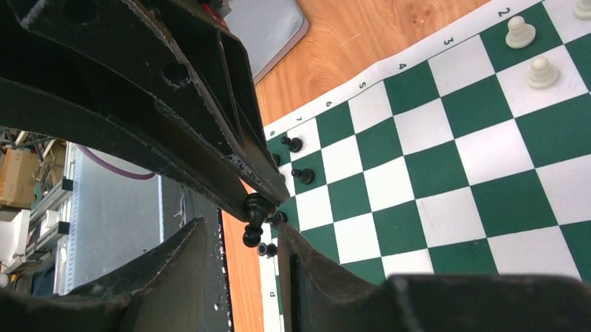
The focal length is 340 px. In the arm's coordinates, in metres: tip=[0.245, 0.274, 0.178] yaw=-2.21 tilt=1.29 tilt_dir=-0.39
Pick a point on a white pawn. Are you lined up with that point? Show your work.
White pawn: pixel (520, 37)
Where the gripper would land if lowered vertically: (384, 256)
Offset right in the image ≈ 0.116 m
Offset up in the image ≈ 0.137 m
Image right, in the arm's axes = (cos(yaw), sin(yaw)) = (cos(-2.21), sin(-2.21)) = (-0.597, -0.803)
Image up, in the arm's axes = (-sin(yaw), cos(yaw)) = (0.803, -0.597)
Move = offset right × image right + offset up × image up = 0.116 × (-0.597, -0.803) + 0.137 × (0.803, -0.597) = (0.041, -0.175) m
Target = tip + move = (0.245, 0.274) + (0.041, -0.175) = (0.286, 0.099) m
Distance to move = √(0.041² + (-0.175)²) = 0.180 m
Lined up (within 0.02 m)? 0.180 ≥ 0.02, so no
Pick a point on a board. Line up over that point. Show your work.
Board: pixel (446, 151)
Where the gripper would land if lowered vertically: (384, 256)
Offset right in the image ≈ 0.058 m
Offset up in the image ≈ 0.073 m
Image right, in the arm's axes = (cos(yaw), sin(yaw)) = (cos(-2.21), sin(-2.21)) = (-0.597, -0.803)
Image up, in the arm's axes = (-sin(yaw), cos(yaw)) = (0.803, -0.597)
Move = offset right × image right + offset up × image up = 0.058 × (-0.597, -0.803) + 0.073 × (0.803, -0.597) = (0.024, -0.090) m
Target = tip + move = (0.245, 0.274) + (0.024, -0.090) = (0.269, 0.184) m
Distance to move = √(0.024² + (-0.090)²) = 0.093 m
Already lined up (within 0.02 m)? 0.093 ≥ 0.02, so no
